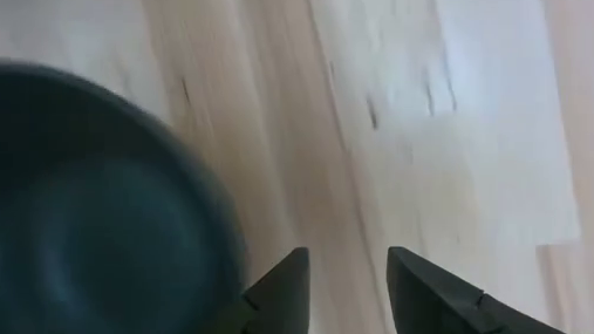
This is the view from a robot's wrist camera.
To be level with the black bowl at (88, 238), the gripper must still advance 7 centimeters.
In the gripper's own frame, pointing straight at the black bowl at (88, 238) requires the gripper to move down.
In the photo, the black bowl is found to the left of the gripper.
